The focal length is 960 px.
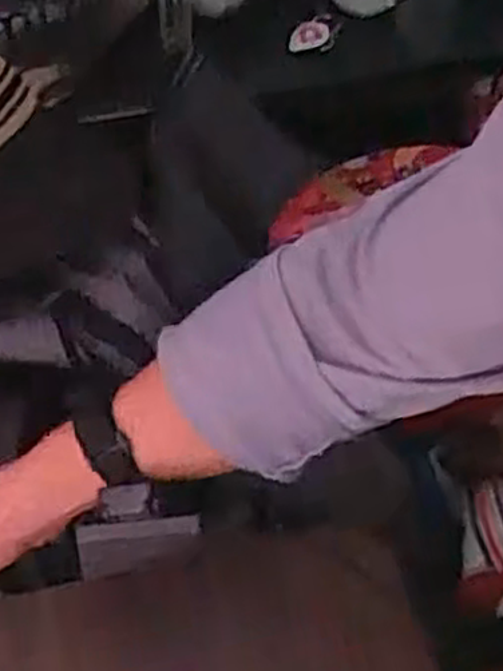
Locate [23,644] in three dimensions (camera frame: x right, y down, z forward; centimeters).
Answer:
(-15.7, 21.0, 68.9)

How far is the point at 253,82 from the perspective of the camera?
40.69 inches

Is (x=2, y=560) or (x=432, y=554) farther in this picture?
(x=432, y=554)

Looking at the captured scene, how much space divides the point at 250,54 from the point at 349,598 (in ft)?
1.90

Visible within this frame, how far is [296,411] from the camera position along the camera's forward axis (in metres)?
0.49

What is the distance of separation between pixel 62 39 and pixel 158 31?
0.407 ft

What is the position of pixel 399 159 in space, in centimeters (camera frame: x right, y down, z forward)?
(16.2, -19.2, 104.0)

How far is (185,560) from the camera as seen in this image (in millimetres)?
728

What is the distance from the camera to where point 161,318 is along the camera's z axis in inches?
26.80

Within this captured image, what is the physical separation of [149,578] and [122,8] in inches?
21.47

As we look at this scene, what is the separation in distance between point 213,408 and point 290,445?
4.4 centimetres

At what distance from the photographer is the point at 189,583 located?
73.6 centimetres

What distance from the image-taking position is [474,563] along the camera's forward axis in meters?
0.88

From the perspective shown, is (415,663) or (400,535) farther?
(400,535)

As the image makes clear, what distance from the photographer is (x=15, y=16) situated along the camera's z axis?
2.780 ft

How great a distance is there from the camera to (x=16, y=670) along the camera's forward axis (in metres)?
0.68

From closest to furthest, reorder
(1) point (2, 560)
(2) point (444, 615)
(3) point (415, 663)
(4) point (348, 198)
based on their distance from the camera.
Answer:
(1) point (2, 560), (3) point (415, 663), (2) point (444, 615), (4) point (348, 198)

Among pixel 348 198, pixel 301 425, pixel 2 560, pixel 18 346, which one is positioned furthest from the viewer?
pixel 348 198

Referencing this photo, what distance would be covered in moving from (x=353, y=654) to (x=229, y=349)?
1.287 feet

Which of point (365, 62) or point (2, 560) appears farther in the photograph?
point (365, 62)

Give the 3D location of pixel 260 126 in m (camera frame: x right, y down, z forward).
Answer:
(0.010, -0.233, 1.052)

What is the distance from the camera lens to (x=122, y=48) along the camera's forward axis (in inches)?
38.65

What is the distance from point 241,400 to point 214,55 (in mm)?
626
